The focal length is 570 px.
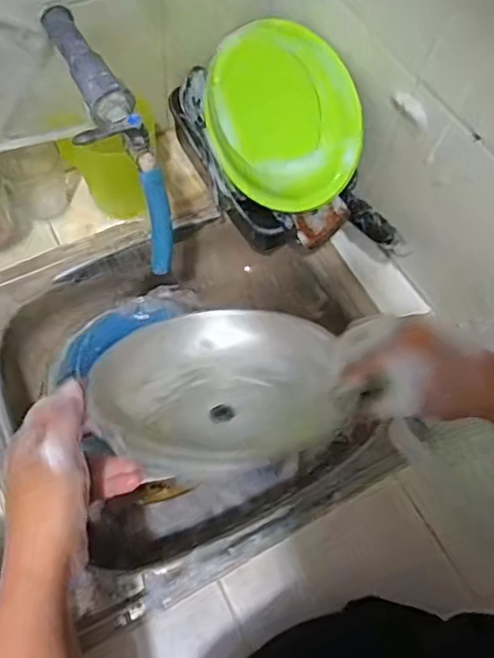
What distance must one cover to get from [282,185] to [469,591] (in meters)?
0.41

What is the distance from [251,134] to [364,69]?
0.13 metres

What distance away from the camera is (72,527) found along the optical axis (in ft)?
1.18

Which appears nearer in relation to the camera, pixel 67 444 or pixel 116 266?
pixel 67 444

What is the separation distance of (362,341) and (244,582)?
0.27 metres

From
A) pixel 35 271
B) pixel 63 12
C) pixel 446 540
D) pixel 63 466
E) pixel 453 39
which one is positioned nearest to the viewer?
pixel 63 466

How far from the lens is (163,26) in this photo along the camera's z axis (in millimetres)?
591

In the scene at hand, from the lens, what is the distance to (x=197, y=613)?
528 millimetres

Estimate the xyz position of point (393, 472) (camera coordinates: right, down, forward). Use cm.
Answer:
(14.5, 14.0, 59.3)

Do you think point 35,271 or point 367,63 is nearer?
point 367,63

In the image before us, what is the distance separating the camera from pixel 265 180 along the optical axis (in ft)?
1.87

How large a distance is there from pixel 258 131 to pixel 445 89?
18.3cm

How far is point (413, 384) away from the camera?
1.336 ft

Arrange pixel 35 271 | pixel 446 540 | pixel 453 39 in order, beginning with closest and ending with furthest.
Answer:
pixel 453 39, pixel 446 540, pixel 35 271

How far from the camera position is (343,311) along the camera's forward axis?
675 mm

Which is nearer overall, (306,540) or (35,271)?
(306,540)

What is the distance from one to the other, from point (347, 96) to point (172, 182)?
25.8 cm

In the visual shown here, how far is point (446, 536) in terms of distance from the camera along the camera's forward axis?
0.57 metres

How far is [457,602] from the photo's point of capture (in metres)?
0.56

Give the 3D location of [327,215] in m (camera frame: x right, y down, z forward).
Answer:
(0.079, -0.114, 0.561)

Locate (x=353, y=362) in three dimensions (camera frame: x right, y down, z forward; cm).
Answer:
(7.6, 2.2, 41.9)

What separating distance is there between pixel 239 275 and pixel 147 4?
0.35m

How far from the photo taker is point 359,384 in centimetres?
41.7
